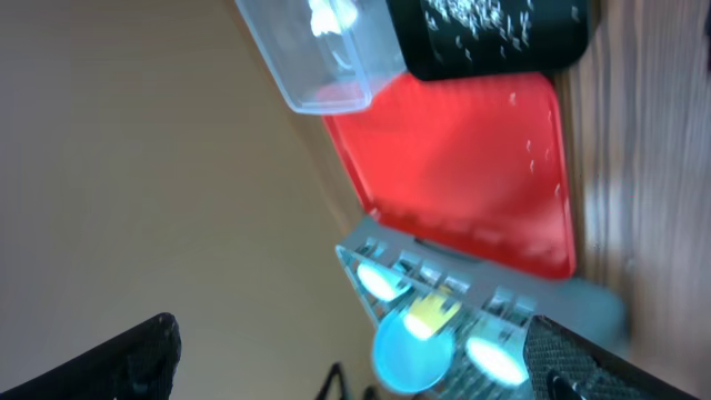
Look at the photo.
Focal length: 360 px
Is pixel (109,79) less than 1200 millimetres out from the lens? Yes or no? Yes.
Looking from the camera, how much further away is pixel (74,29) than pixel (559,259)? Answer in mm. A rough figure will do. About 92 millimetres.
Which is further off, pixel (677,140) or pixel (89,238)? Pixel (89,238).
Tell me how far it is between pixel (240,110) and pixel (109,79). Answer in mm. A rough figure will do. About 228 millimetres.
